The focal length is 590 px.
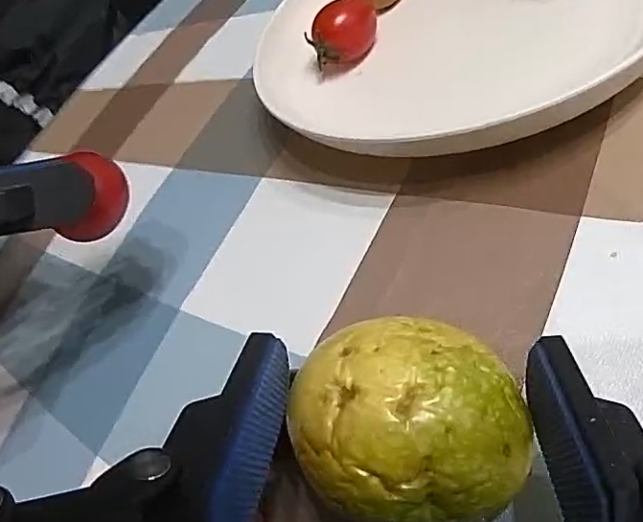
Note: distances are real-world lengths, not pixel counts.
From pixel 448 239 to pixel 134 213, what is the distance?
0.540 feet

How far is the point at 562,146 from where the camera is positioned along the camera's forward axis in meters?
0.177

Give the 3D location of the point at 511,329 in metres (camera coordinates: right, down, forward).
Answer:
(0.051, 0.019, 0.152)

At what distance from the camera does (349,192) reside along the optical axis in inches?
8.42

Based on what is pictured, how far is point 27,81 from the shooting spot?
0.657m

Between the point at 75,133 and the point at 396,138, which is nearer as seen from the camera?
the point at 396,138

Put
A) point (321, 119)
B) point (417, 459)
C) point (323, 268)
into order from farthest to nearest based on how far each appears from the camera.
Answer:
point (321, 119)
point (323, 268)
point (417, 459)

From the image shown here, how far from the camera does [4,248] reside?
0.335 metres

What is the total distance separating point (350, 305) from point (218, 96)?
0.173 m

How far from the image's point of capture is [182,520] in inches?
2.91

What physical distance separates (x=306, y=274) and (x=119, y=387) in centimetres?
8.6

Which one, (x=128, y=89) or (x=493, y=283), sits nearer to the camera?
(x=493, y=283)

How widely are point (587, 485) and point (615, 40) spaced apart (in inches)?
6.93

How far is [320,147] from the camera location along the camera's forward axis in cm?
23.7

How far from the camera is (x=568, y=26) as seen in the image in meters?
0.205

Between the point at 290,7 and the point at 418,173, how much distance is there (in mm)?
131

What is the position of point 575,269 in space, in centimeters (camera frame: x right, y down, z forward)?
(7.0, 0.3, 15.2)

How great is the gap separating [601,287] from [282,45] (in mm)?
187

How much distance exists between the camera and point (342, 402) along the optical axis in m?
0.108

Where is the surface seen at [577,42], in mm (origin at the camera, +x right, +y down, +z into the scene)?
(96, -83, 197)

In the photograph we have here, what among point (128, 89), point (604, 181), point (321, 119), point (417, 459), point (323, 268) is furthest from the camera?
point (128, 89)

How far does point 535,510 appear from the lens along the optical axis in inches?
4.81

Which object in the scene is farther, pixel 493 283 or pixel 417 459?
pixel 493 283
